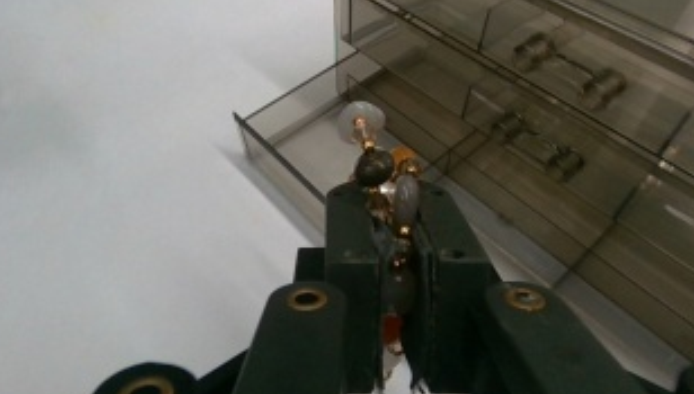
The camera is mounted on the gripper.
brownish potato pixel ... no brownish potato in view
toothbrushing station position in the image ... not visible
